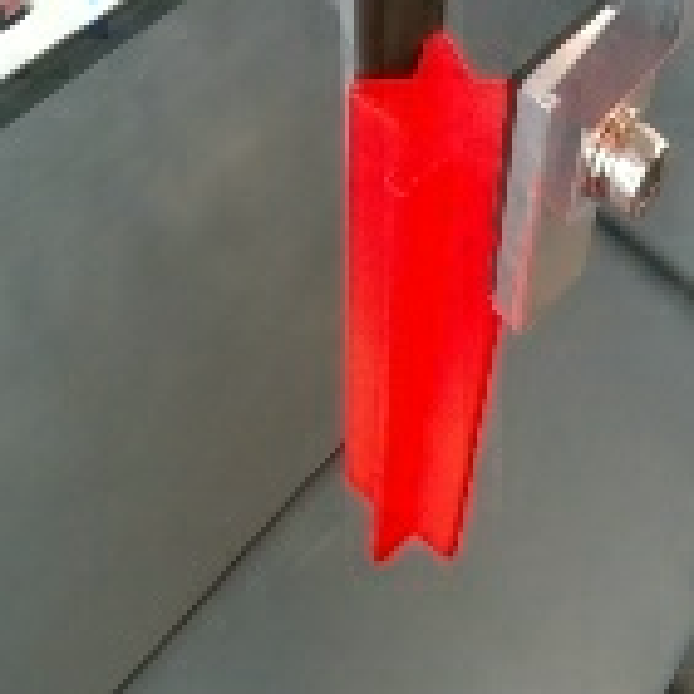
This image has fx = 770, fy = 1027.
Query: For the surface at [110, 691] and the surface at [445, 179], which is farther from the camera?
Result: the surface at [110, 691]
Query: If you measured straight from the surface at [159, 652] to the surface at [292, 150] with a ruler, what would you get? Give it in mm.
Result: 225 millimetres
Query: Which one is more in the foreground, the surface at [36, 686] or the surface at [474, 347]?
Result: the surface at [474, 347]
Query: Tell me how far it is between the surface at [110, 435] and the surface at [474, 347]. Give it in mm.
Result: 293 millimetres
